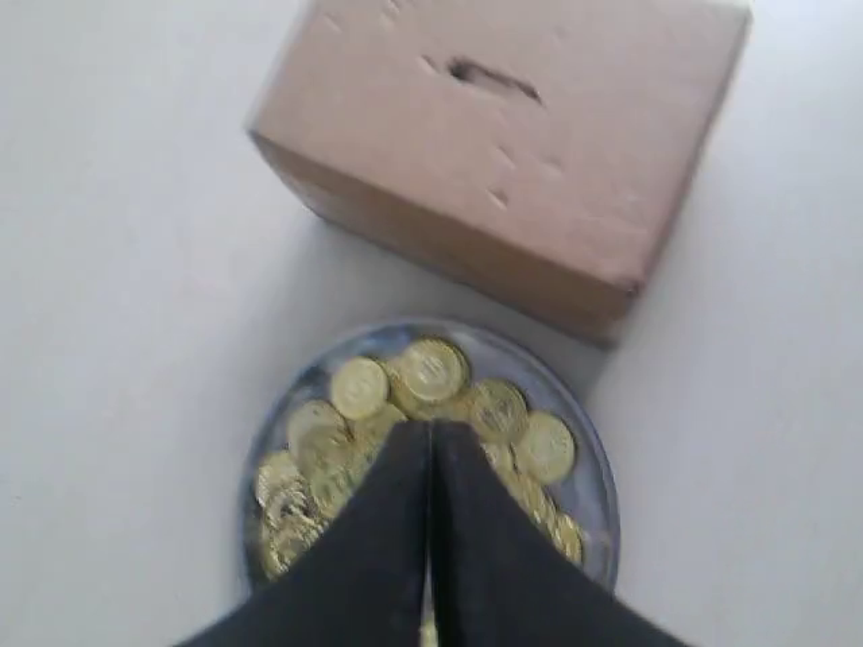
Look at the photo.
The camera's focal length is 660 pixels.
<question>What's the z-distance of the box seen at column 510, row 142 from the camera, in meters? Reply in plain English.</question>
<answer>From the viewpoint of this photo, the box seen at column 510, row 142 is 0.29 m away.</answer>
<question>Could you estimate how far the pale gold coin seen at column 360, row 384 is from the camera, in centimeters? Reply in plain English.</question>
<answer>The depth of the pale gold coin seen at column 360, row 384 is 38 cm.</answer>
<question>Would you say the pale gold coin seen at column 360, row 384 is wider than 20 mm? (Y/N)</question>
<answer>Y</answer>
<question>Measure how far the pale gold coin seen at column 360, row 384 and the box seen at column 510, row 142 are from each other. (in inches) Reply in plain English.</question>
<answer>The straight-line distance between the pale gold coin seen at column 360, row 384 and the box seen at column 510, row 142 is 7 in.</answer>
